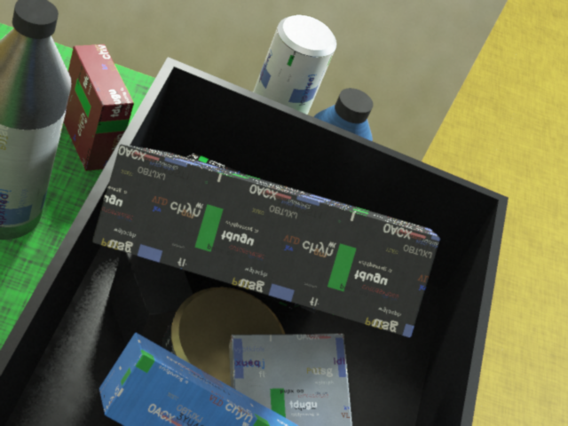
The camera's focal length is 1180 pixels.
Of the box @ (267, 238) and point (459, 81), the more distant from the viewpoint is point (459, 81).
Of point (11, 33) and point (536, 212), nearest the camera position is point (11, 33).
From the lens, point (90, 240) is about 86.9 cm away.
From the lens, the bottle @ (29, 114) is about 84.0 cm away.
